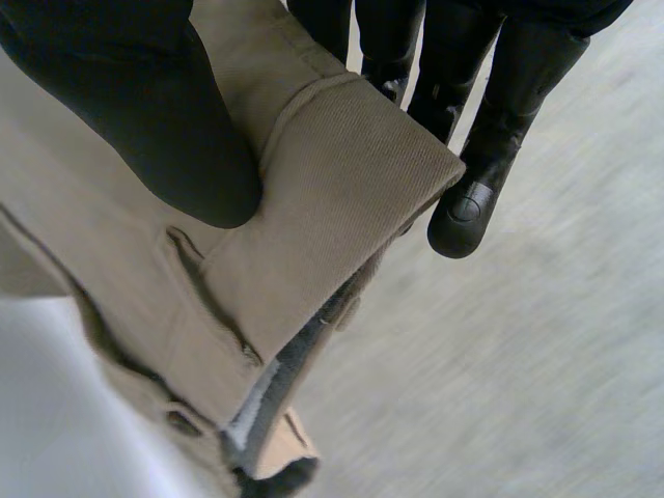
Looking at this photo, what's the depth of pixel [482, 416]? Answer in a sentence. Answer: It's about 0.519 meters away.
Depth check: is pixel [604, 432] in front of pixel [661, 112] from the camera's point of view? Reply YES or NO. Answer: YES.
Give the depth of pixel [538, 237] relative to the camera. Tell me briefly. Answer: About 0.567 meters.
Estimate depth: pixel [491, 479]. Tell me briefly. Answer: Approximately 0.499 meters.
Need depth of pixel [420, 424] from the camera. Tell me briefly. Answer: About 0.525 meters from the camera.
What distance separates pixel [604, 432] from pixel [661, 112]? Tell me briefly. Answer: Just about 0.458 meters.
